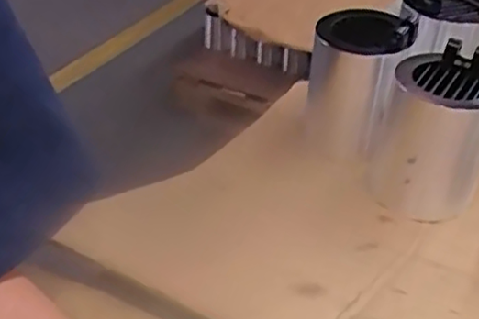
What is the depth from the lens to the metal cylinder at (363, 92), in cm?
57.0
